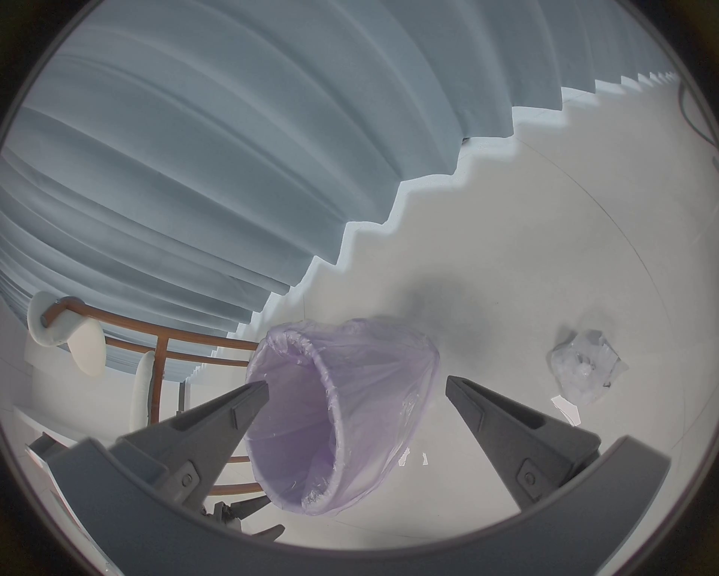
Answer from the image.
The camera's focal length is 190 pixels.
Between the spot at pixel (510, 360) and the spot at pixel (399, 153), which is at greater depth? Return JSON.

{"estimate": "spot at pixel (399, 153)"}

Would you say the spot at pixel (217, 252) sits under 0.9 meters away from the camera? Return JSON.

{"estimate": true}

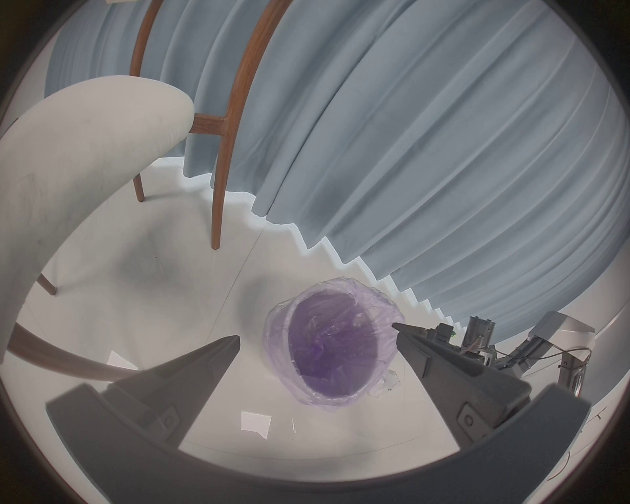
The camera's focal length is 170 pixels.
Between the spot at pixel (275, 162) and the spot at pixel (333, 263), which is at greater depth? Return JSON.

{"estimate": "spot at pixel (333, 263)"}

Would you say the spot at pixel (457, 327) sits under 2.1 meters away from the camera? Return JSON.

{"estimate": true}

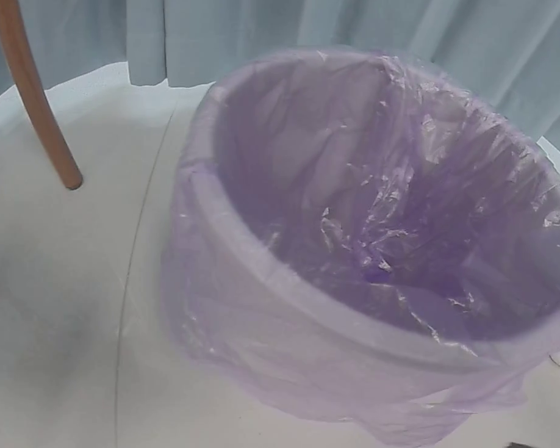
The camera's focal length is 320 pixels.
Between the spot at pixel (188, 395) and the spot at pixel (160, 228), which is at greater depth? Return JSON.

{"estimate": "spot at pixel (160, 228)"}

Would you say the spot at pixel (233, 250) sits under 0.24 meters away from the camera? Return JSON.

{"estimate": true}

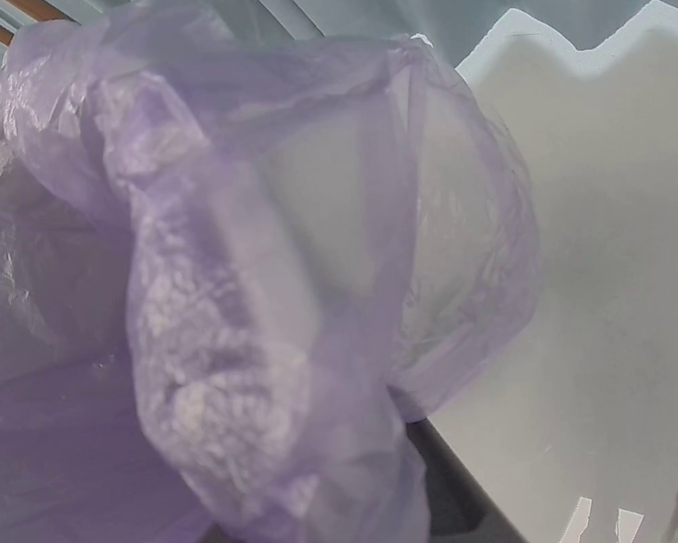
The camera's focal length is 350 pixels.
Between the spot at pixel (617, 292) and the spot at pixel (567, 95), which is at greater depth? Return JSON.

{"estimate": "spot at pixel (567, 95)"}

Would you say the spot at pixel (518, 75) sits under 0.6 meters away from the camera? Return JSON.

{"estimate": true}

